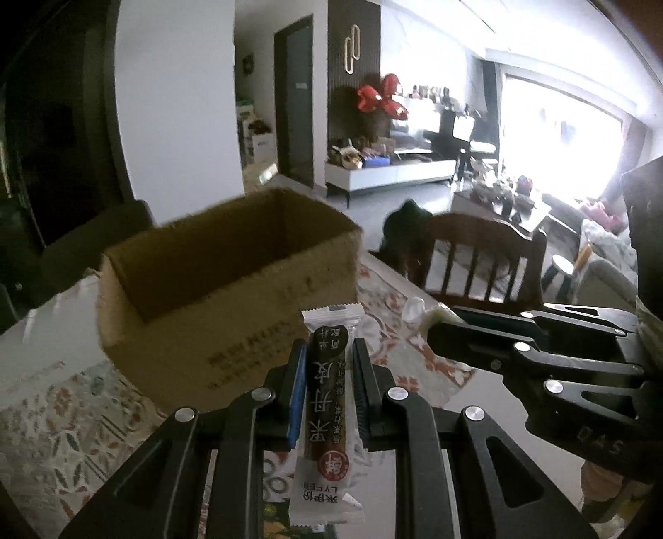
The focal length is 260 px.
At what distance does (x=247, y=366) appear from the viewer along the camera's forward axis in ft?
0.710

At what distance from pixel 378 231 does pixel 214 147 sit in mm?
1428

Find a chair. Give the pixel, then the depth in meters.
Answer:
(481, 256), 0.475 meters

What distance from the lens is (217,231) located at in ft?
0.905

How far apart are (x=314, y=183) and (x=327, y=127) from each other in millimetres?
712

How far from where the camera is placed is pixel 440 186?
317.4 cm

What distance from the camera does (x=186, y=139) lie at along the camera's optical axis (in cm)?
95.8

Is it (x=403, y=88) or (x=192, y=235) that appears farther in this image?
(x=403, y=88)

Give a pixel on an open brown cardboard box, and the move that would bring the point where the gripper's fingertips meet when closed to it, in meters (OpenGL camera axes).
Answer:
[231, 299], offset (-0.065, 0.023, -0.034)

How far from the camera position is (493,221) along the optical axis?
0.440m

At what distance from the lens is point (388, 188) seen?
2527 mm

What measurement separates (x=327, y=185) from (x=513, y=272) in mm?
2300

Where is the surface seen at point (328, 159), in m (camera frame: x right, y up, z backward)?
(-0.002, 1.228, -2.341)

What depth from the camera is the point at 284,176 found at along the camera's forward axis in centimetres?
326.0

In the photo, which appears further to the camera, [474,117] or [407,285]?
[474,117]

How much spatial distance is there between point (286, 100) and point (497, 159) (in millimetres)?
3468

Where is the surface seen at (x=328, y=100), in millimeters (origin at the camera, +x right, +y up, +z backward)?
(2, 1719, -1980)

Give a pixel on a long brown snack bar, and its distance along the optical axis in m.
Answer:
[327, 399], 0.099 m

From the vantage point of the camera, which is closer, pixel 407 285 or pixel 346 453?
pixel 346 453

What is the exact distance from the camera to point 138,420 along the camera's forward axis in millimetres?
203
